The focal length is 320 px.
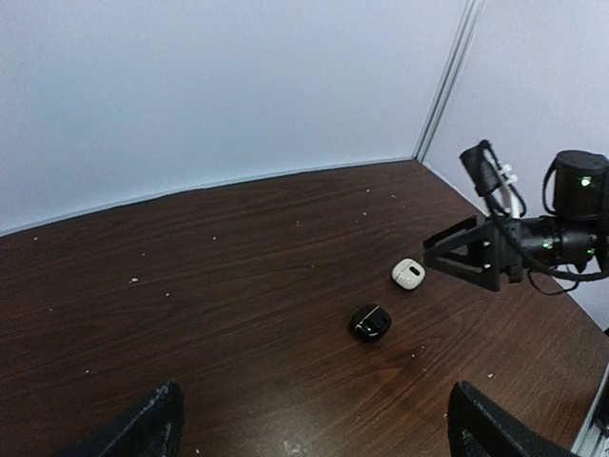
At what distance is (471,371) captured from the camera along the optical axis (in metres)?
0.375

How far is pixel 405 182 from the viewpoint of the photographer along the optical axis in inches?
28.87

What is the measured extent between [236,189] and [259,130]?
12.0 cm

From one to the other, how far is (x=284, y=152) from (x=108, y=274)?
0.412m

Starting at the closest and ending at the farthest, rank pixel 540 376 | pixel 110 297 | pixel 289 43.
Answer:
1. pixel 110 297
2. pixel 540 376
3. pixel 289 43

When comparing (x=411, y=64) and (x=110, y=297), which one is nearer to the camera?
(x=110, y=297)

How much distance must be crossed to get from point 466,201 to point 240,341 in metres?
0.641

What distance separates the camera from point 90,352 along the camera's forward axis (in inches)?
11.50

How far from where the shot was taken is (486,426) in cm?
6.6

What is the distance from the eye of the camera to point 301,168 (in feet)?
2.244

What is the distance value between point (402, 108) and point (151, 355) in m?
0.751

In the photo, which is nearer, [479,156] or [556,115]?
[479,156]

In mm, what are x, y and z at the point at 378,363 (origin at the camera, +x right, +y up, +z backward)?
(80, -153, -367)

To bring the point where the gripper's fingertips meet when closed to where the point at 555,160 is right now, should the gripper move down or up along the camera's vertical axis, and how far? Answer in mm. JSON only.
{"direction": "up", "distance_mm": 135}

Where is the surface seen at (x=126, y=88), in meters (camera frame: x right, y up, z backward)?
(-0.284, 0.228, -0.394)

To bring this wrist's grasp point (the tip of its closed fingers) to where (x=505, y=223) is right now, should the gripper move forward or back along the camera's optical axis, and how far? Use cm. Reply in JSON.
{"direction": "forward", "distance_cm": 17.9}

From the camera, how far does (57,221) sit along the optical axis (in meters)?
0.423

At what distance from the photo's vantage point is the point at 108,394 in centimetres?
26.5

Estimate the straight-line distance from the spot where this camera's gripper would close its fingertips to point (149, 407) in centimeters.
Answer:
5.1

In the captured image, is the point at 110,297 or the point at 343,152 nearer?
the point at 110,297

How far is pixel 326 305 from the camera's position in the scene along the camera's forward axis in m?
0.423

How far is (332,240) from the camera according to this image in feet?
1.719

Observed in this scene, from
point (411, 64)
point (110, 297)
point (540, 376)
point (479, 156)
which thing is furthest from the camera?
point (411, 64)

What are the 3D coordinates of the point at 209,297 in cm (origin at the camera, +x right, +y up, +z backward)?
(-13.3, -7.6, -39.3)

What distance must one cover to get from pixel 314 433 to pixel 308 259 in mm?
256

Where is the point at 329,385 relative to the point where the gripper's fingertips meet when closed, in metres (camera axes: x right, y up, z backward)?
(0.018, -0.113, -0.242)
